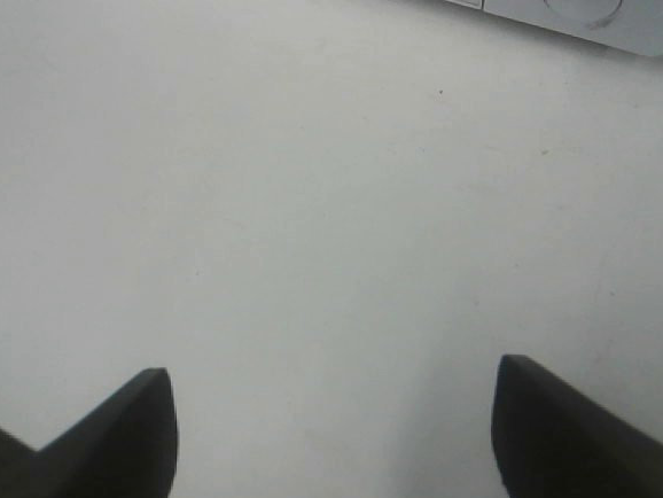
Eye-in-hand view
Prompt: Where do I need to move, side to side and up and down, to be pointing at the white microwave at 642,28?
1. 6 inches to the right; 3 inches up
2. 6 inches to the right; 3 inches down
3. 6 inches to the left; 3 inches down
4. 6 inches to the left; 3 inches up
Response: 1. 6 inches to the right; 3 inches up

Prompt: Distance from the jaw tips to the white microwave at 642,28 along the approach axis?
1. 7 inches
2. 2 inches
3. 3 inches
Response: 1. 7 inches

